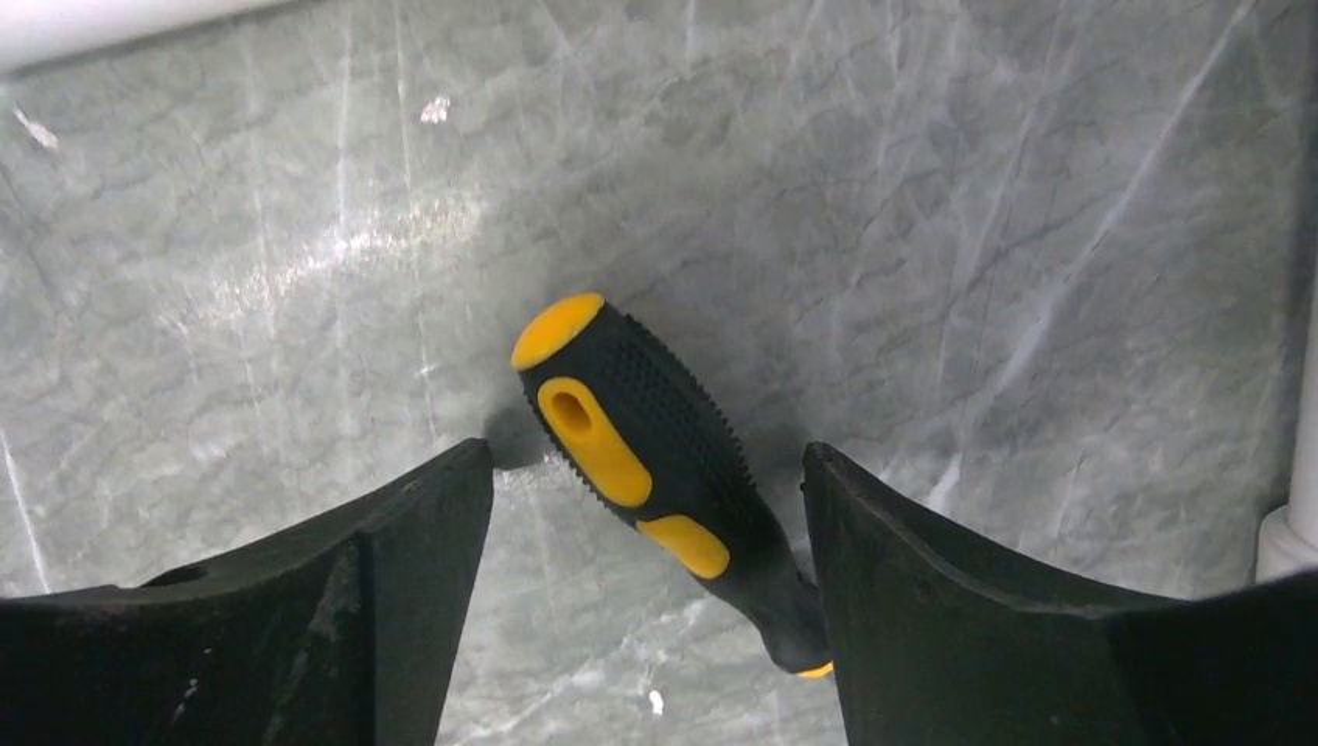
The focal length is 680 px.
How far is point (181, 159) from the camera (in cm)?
13.1
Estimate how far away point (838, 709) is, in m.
0.181
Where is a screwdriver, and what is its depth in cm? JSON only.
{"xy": [622, 404], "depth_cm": 11.8}
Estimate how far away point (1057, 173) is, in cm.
13.3
